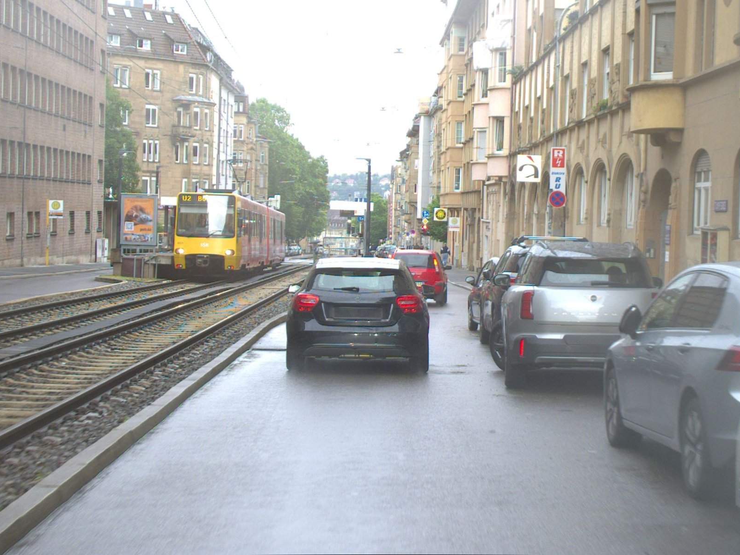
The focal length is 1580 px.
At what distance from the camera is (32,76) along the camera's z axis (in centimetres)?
7473

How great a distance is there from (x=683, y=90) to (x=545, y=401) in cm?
1770

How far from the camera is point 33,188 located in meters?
74.5

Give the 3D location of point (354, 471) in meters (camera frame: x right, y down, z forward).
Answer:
(-0.11, 1.33, 10.94)

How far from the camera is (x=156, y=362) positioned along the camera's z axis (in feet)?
69.8

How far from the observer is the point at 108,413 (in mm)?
14669

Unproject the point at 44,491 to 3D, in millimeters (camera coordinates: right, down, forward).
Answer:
(-1947, 1272, 9487)

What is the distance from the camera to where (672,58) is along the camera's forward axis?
33.7m

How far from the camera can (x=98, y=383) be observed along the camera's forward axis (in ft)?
59.1

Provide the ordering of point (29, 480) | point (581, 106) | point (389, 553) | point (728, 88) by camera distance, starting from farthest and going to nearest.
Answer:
point (581, 106) > point (728, 88) > point (29, 480) > point (389, 553)

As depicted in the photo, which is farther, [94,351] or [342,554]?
[94,351]

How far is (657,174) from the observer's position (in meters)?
37.3

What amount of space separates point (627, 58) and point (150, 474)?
1333 inches

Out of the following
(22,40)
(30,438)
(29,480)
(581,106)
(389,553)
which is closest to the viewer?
(389,553)

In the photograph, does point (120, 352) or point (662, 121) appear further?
point (662, 121)

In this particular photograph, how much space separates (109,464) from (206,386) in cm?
573

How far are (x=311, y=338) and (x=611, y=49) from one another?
2932 centimetres

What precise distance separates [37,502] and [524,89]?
67264mm

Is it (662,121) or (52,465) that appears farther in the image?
(662,121)

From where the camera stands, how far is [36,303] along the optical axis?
1392 inches

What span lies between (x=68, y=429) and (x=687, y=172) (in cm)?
2279

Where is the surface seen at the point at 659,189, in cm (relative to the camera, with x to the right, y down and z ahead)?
(678, -205, 3703)

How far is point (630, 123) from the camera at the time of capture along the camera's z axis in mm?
42182
